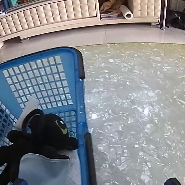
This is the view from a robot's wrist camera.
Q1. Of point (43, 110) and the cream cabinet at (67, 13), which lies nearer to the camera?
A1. Point (43, 110).

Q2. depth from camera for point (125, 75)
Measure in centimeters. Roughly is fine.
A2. 41cm.

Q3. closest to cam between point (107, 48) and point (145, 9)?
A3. Point (107, 48).

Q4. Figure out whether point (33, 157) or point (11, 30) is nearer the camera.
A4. Point (33, 157).

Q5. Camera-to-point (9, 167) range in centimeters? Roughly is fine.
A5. 20cm.

